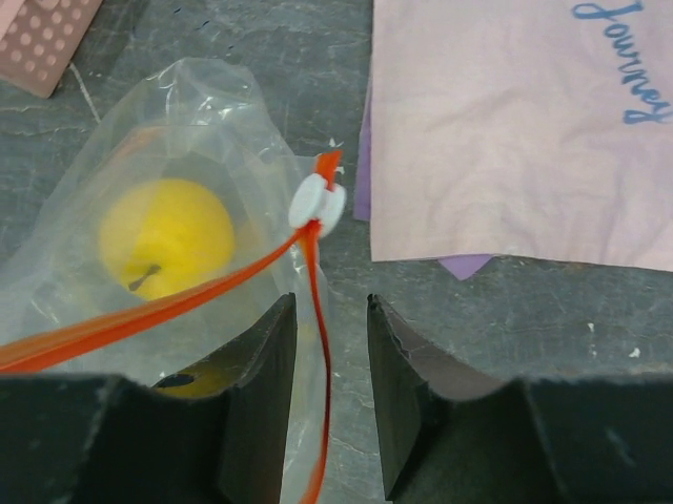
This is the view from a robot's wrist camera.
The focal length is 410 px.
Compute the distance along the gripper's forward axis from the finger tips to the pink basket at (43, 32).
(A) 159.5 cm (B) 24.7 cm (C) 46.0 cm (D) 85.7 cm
(B)
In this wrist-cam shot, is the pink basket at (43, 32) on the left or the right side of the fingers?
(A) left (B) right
(A)
